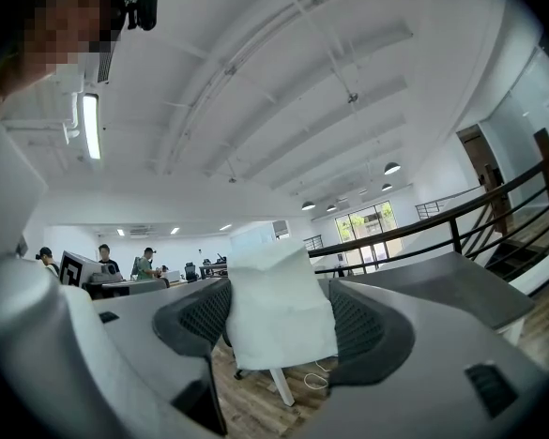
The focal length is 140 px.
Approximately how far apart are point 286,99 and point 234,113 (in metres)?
1.088

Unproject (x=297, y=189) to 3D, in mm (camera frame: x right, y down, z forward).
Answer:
(1100, -1498, 6779)

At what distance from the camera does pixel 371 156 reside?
4766 millimetres

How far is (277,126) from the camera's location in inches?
122.35

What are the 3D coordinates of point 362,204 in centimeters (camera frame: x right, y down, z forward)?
(466.0, -79.5, 668.6)

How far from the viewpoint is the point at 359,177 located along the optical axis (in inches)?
252.32

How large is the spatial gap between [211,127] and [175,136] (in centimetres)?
76.7

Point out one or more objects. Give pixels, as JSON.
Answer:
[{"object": "tissue", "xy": [275, 288]}]

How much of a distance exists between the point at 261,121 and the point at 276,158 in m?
1.689

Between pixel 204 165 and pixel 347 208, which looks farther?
pixel 347 208

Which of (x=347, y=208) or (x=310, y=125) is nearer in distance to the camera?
(x=310, y=125)

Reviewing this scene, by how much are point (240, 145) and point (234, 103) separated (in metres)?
1.054

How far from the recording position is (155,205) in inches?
122.09

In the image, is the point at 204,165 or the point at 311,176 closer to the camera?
the point at 204,165

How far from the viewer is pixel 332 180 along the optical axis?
6.492 meters

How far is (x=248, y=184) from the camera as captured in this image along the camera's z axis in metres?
5.422

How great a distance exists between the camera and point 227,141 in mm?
3154

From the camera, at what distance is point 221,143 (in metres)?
3.092
